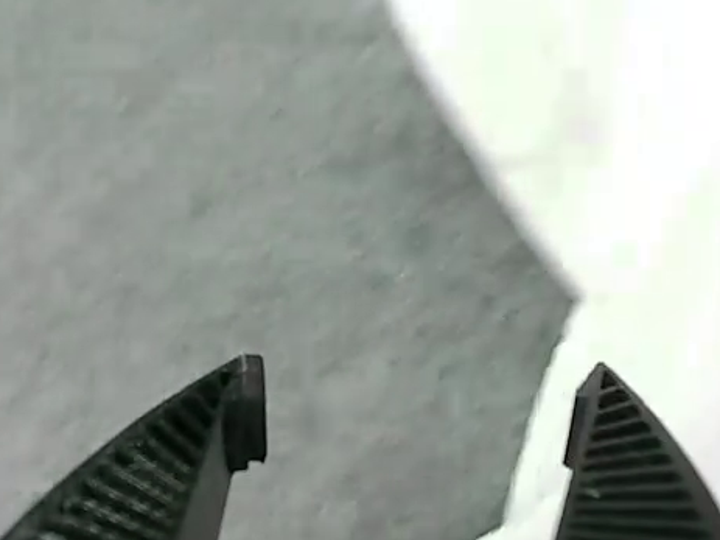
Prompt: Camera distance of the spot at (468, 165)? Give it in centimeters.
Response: 21.6 cm.

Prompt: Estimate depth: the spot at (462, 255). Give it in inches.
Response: 8.6 in.

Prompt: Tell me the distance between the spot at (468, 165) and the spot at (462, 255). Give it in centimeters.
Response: 2.7 cm.

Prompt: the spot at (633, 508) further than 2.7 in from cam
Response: Yes.

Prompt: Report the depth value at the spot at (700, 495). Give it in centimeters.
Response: 9.5 cm.

